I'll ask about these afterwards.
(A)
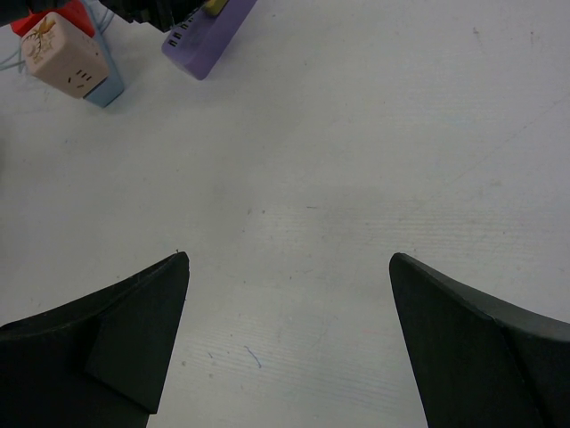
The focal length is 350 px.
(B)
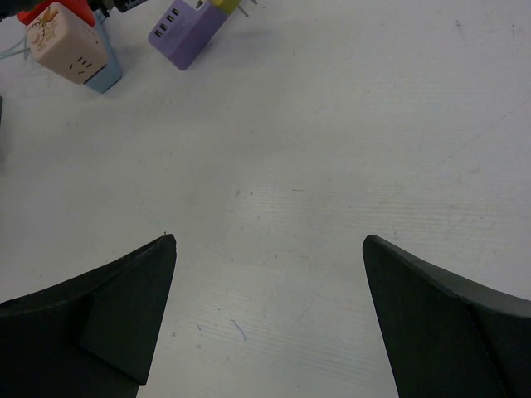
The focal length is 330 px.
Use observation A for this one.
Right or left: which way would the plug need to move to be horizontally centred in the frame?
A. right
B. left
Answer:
A
